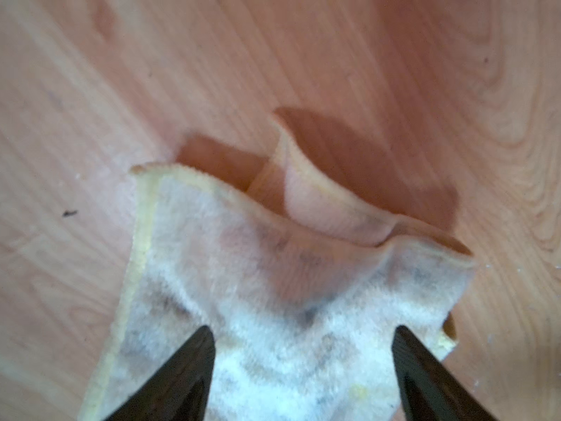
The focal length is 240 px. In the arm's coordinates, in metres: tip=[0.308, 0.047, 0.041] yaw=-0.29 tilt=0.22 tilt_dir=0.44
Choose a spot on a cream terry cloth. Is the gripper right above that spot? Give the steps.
Cream terry cloth: at (288, 265)
Spot straight below the gripper: (296, 303)
Offset right in the picture ≈ -0.004 m
Offset up in the picture ≈ 0.019 m
Picture right, in the arm's axes = (cos(yaw), sin(yaw)) = (cos(-0.29), sin(-0.29)) = (0.958, -0.286)
Picture up, in the arm's axes = (-sin(yaw), cos(yaw)) = (0.286, 0.958)
Move = offset right × picture right + offset up × picture up = -0.004 × (0.958, -0.286) + 0.019 × (0.286, 0.958) = (0.002, 0.019) m
Target = tip + move = (0.308, 0.047) + (0.002, 0.019) = (0.310, 0.066) m
Distance to move = √(0.002² + 0.019²) = 0.019 m
Lined up (within 0.02 m)? 0.019 < 0.02, so yes
